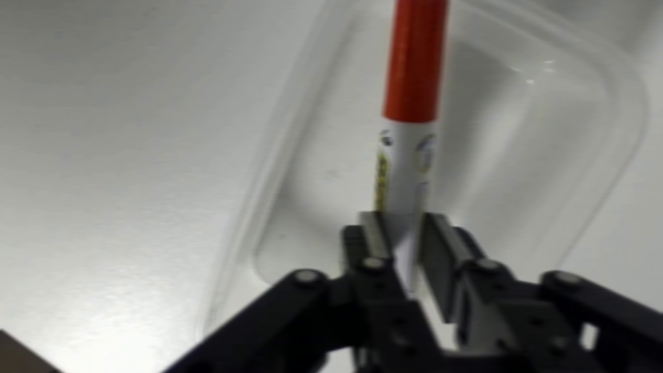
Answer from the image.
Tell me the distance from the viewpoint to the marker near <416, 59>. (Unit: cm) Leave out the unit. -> 14.3
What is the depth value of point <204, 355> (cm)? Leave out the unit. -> 9.4
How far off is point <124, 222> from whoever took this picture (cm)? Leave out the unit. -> 22.9
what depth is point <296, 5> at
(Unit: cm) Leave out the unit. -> 19.4
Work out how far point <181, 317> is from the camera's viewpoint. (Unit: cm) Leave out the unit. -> 24.9
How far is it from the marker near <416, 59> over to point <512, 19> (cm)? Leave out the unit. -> 7.6
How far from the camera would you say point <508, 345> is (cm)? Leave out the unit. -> 10.1
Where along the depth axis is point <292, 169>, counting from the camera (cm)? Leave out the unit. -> 21.9
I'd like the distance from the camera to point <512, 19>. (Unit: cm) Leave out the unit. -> 19.6
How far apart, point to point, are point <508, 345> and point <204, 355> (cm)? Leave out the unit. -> 6.1
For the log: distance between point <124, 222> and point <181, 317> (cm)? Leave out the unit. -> 5.7
